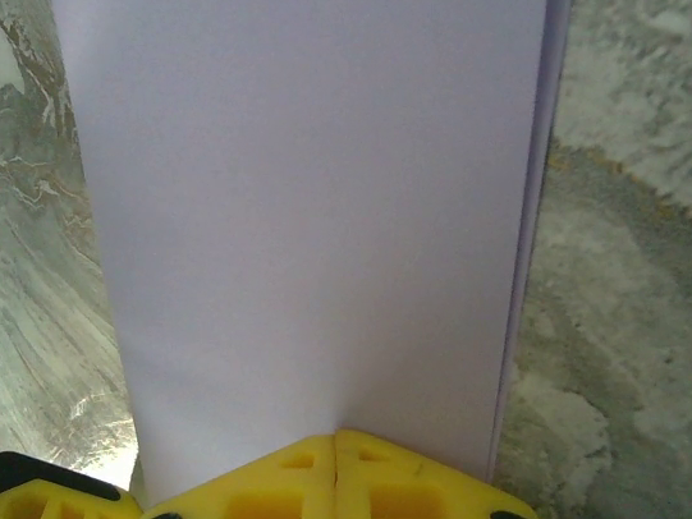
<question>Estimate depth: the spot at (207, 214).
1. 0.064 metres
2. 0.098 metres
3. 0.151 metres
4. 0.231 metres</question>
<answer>2</answer>
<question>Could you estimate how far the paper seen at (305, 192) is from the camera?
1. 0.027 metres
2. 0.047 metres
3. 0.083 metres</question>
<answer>3</answer>
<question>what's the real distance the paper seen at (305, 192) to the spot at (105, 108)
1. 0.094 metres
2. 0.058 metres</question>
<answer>2</answer>
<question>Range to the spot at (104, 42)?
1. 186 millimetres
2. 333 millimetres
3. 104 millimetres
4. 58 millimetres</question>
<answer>3</answer>
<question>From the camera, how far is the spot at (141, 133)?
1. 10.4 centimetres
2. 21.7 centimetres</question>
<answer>1</answer>
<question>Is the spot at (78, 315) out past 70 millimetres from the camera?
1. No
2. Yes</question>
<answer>2</answer>
